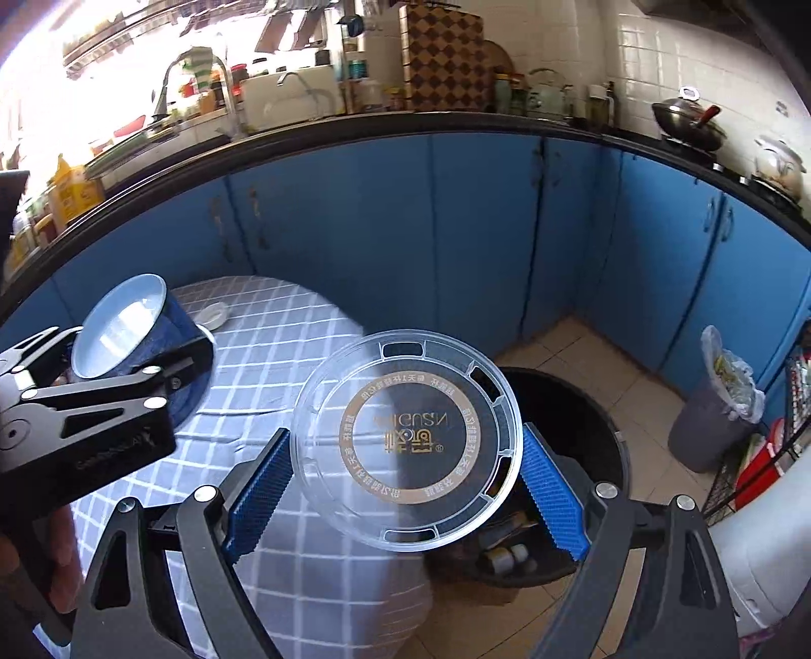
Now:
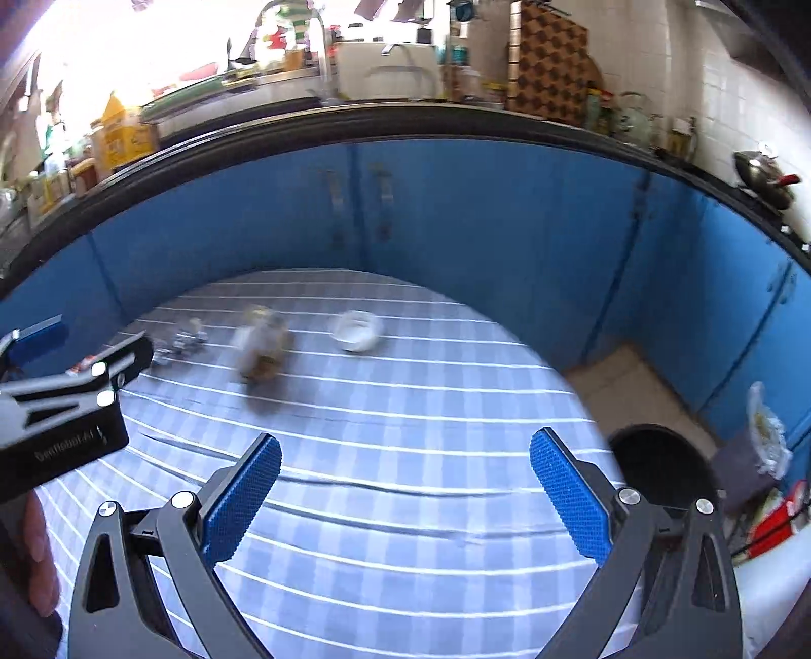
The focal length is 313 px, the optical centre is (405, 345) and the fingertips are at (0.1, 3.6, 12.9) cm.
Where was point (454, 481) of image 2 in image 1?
[241, 405]
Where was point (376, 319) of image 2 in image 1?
[229, 306]
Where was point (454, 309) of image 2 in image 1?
[289, 290]
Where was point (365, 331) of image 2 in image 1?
[218, 315]
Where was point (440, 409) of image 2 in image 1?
[246, 359]
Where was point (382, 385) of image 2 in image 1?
[221, 349]
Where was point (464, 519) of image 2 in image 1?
[242, 431]
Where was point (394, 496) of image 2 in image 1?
[200, 417]
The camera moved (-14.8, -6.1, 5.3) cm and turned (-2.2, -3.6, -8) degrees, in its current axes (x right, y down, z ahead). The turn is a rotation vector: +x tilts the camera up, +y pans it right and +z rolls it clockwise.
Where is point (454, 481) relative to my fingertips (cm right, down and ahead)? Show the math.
Match in image 1: (241, 405)
Lens distortion: too large to triangulate
Depth by eye ≈ 17.3 cm
Right of the camera ≈ 2.9 cm
Down from the camera ≈ 8.1 cm
Offset = (right, down, depth) - fingertips = (2.9, 8.1, 17.3) - (0.1, 3.6, 12.9) = (2.8, 4.5, 4.4) cm
Between the fingers? no
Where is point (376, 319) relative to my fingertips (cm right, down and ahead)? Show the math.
Match in image 1: (229, 306)
Lens distortion: too large to triangulate
Depth by eye ≈ 26.7 cm
Right of the camera = (x - centre x) × depth / focal length = (376 - 405) × 26.7 / 313 = -2.5 cm
Down from the camera = (y - centre y) × depth / focal length = (319 - 345) × 26.7 / 313 = -2.2 cm
Offset = (right, down, depth) - fingertips = (-2.5, -2.2, 26.7) - (0.1, 3.6, 12.9) = (-2.6, -5.8, 13.8) cm
Between the fingers? no
